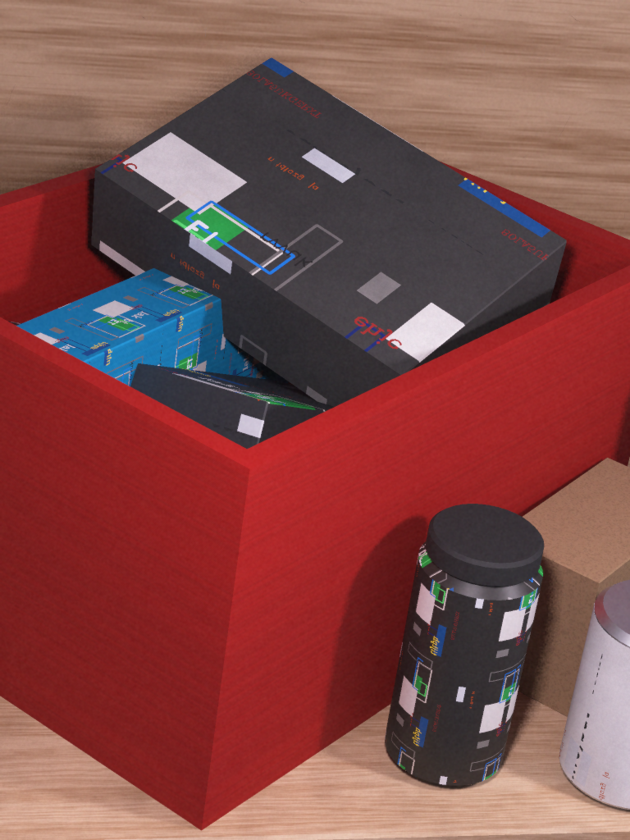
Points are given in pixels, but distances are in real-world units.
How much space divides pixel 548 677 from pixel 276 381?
24.3 cm

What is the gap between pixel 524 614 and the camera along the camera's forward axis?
3.537 ft

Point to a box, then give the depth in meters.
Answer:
(321, 235), 1.175 meters

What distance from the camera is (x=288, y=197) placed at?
3.917 ft

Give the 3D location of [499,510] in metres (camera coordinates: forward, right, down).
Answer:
(1.103, 0.099, 0.049)

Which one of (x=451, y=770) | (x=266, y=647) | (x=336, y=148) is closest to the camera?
(x=266, y=647)

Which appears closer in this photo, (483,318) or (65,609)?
(65,609)

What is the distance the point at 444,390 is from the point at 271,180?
19.5 cm

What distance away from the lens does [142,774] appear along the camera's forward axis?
3.567 feet

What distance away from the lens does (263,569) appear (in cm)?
101.2

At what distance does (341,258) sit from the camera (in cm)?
116.3

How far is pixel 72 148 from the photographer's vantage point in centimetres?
159.8

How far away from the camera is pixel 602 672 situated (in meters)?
1.100

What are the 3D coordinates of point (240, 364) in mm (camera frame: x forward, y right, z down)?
(1224, -44, -33)

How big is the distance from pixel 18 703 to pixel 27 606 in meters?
0.066

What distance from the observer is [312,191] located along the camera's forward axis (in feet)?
3.936

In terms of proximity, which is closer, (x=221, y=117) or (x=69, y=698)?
(x=69, y=698)

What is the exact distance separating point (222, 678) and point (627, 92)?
80.8 cm
